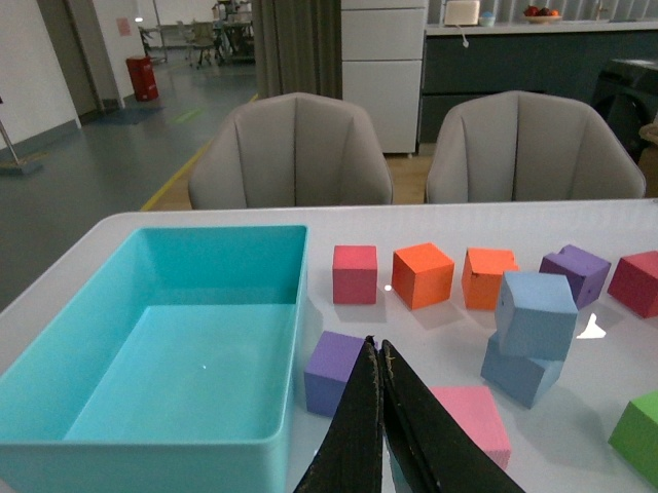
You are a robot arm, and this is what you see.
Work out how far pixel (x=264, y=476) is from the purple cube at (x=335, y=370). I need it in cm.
11.0 centimetres.
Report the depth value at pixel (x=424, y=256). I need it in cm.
54.3 centimetres.
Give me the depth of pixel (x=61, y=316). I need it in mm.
395 millimetres.
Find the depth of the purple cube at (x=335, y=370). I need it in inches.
15.0 inches.
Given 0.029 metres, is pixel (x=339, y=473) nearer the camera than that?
No.
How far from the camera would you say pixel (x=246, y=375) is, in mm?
460 millimetres.
